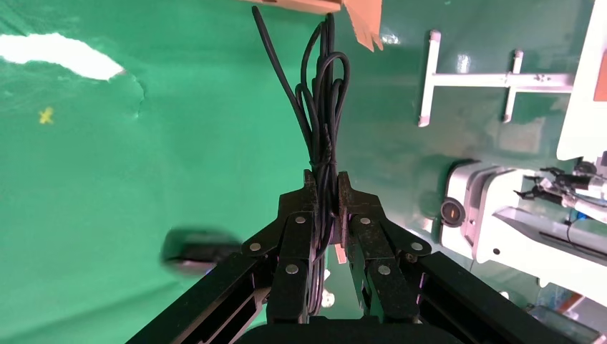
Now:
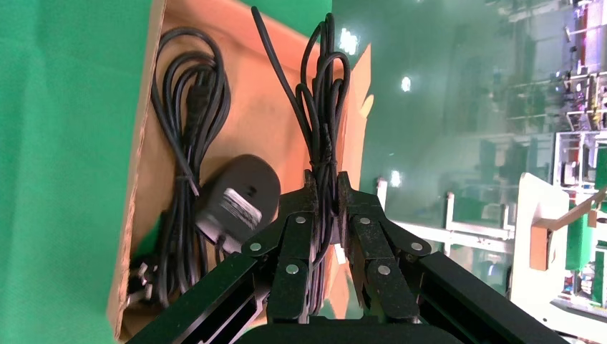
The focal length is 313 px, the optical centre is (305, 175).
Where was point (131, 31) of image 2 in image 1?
out of view
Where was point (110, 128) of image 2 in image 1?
out of view
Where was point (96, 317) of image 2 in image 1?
out of view
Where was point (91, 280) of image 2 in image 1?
out of view
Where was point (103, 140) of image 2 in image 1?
out of view
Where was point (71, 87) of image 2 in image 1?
out of view
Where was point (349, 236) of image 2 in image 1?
on the gripper
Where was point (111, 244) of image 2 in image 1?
out of view
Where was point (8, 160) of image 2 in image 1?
out of view
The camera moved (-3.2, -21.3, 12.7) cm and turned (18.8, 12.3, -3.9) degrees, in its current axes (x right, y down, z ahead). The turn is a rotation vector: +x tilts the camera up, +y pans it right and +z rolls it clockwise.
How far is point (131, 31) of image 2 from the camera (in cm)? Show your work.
Match in image 1: out of view, so can't triangulate
Depth ≈ 24.4 cm
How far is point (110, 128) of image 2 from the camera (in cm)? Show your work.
Match in image 1: out of view, so can't triangulate
Depth ≈ 23.4 cm
